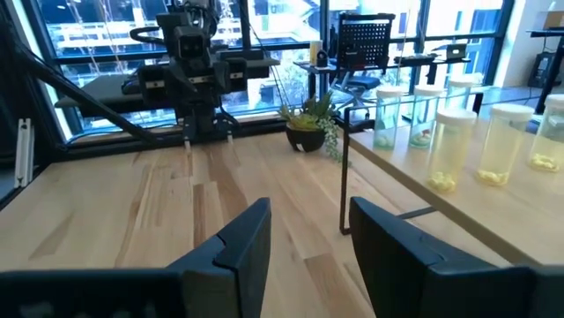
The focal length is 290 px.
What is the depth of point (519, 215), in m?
0.196
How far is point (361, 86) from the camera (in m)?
3.798
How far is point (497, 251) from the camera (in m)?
0.179
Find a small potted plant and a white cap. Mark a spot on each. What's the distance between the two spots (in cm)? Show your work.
Small potted plant: at (310, 126), depth ≈ 63.8 cm
White cap: at (517, 113), depth ≈ 20.4 cm
Difference across the image ≈ 12.1 cm
Depth difference = 63.8 - 20.4 = 43.4 cm
Distance = sqrt(difference across the image^2 + depth difference^2) = sqrt(12.1^2 + 43.4^2) = 45.1 cm
